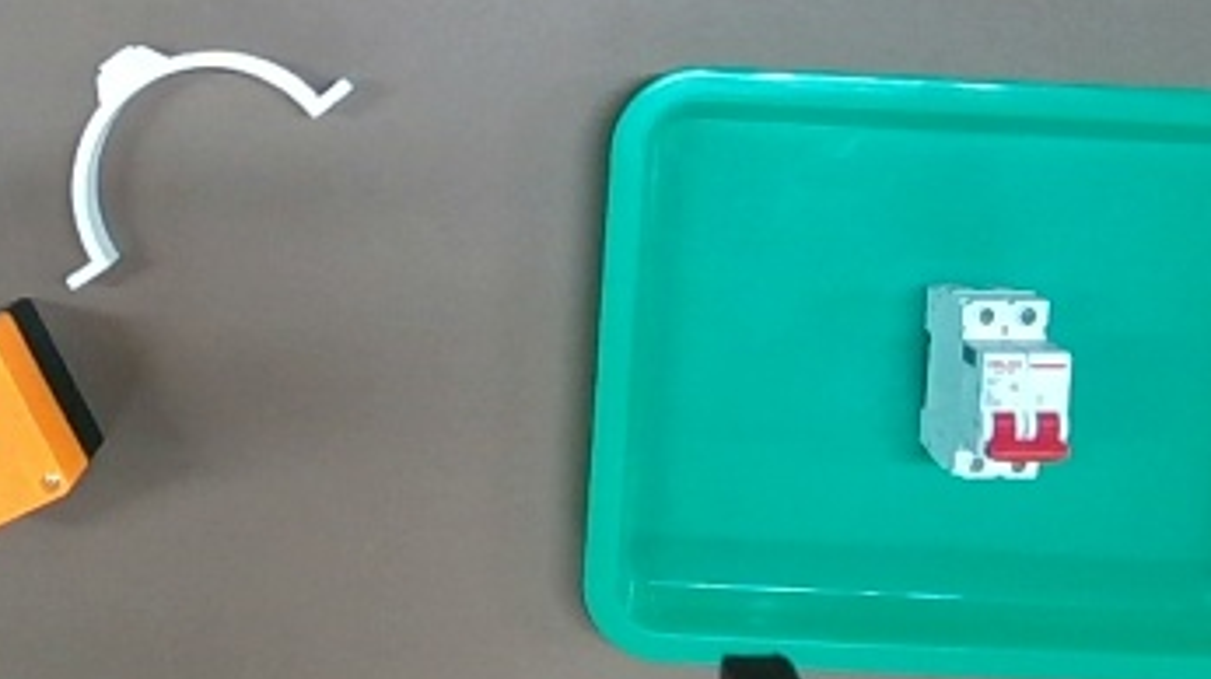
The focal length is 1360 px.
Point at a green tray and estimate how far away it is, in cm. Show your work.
Position in the image: (670, 393)
Edge pixels: (976, 678), (1005, 81)
Apparent span = √((1005 − 976)² + (678 − 81)²) = 598 px
Real span ≈ 26.5 cm
Depth = focal length × real span / apparent span = 1360 × 26.5 / 598 = 60.3 cm
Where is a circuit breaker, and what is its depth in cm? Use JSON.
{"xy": [995, 379], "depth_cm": 54.0}
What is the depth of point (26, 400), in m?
0.55
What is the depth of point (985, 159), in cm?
59.1
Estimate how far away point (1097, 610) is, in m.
0.61
